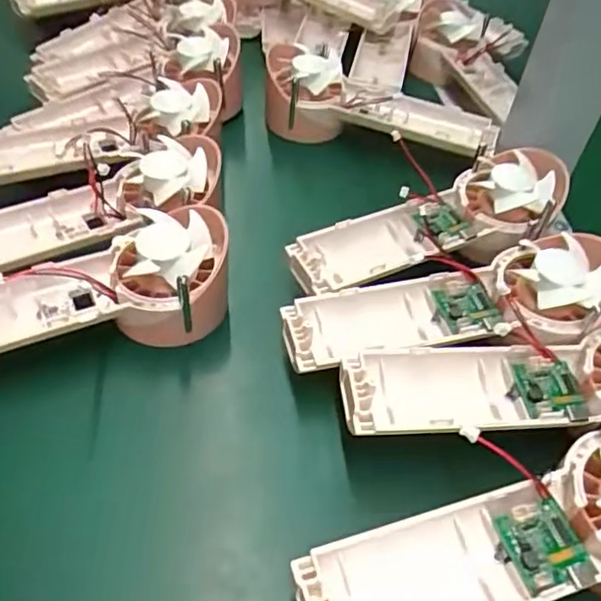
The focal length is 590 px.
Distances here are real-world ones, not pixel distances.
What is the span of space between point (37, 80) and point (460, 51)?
13.62 inches

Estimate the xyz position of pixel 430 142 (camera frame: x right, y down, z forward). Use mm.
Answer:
(93, -113, 424)

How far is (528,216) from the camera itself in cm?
35.4

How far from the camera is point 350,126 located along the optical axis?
0.443 metres

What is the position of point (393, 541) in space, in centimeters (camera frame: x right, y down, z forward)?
(3.6, 9.2, 22.8)

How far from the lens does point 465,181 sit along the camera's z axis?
0.382 m

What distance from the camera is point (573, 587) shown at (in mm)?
217

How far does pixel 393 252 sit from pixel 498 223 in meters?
0.064

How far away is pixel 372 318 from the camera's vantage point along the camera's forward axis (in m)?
0.313

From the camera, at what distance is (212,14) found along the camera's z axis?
0.485m

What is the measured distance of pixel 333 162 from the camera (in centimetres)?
45.2

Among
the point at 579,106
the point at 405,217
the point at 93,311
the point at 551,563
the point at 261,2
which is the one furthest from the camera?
the point at 261,2

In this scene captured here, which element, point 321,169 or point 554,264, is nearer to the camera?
point 554,264

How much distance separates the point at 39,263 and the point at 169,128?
13.1 centimetres

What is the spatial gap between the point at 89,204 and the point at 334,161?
19.3cm

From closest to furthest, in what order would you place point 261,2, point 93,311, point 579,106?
point 93,311 → point 579,106 → point 261,2

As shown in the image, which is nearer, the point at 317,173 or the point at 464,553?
the point at 464,553

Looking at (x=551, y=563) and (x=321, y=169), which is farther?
(x=321, y=169)

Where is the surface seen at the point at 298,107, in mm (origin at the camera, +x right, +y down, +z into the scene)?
(-2, -138, 425)

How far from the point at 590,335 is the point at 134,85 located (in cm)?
34.3

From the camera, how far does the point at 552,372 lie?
0.280 m

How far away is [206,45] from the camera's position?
17.10 inches

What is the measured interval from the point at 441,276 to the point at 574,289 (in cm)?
6.6
